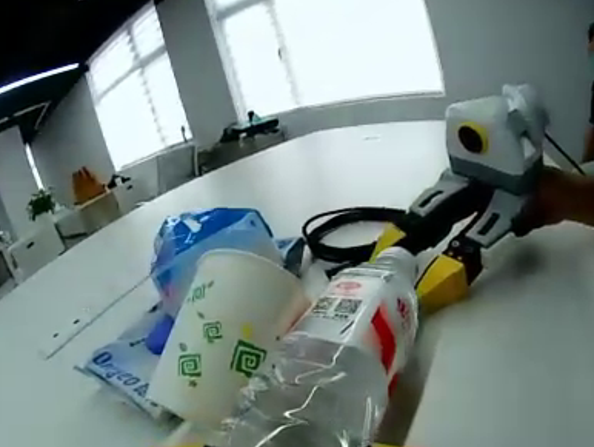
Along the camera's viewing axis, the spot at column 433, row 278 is 0.2 m out.
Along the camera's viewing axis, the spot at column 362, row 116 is 2.3 m out.
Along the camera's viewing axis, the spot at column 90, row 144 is 4.2 m out.
